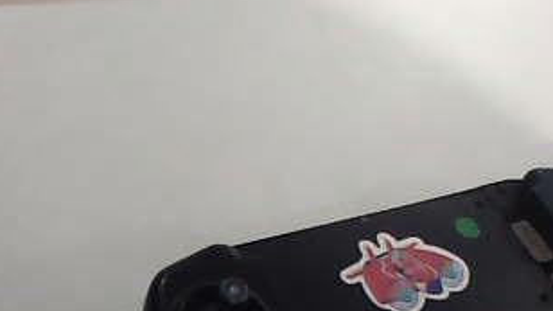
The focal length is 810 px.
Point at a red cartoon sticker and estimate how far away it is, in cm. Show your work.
Location: (406, 272)
Endpoints: (361, 256), (448, 294)
Apparent size = √((448 − 361)² + (294 − 256)²) = 95 px
Actual size ≈ 3.6 cm
Distance from the camera = focal length × actual size ÷ apparent size = 810 × 3.6 ÷ 95 = 30.7 cm
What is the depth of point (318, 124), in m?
0.393
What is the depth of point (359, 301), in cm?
29.3
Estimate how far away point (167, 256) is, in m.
0.319
